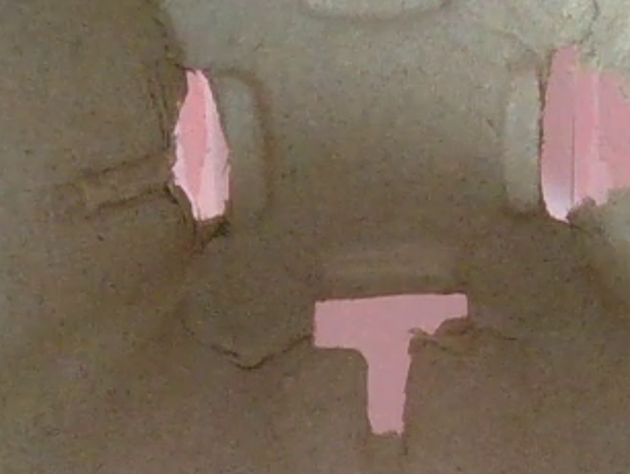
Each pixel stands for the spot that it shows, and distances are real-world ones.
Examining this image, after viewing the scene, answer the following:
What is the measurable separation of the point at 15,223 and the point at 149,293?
2.1cm

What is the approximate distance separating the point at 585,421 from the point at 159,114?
0.062 meters

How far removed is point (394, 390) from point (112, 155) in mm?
43

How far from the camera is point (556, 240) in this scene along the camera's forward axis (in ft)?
0.323

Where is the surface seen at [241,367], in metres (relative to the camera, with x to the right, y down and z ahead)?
(-0.009, 0.017, 0.105)

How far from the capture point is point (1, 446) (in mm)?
85

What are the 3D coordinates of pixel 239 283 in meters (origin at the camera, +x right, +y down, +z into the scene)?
(-0.010, 0.006, 0.105)

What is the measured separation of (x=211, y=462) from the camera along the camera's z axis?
0.315 feet

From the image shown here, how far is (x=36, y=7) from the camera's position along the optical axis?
84 mm

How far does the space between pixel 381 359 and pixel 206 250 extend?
0.026 meters

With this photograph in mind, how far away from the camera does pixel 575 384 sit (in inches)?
3.72

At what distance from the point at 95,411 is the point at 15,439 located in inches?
0.40

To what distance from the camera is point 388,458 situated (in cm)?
9.2

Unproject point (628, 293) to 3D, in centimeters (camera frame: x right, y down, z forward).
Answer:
(3.7, 0.7, 9.2)

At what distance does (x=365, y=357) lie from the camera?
0.102m

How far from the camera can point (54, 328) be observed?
89 millimetres

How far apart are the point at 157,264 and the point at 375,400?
0.032m

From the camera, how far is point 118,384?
9.6 centimetres
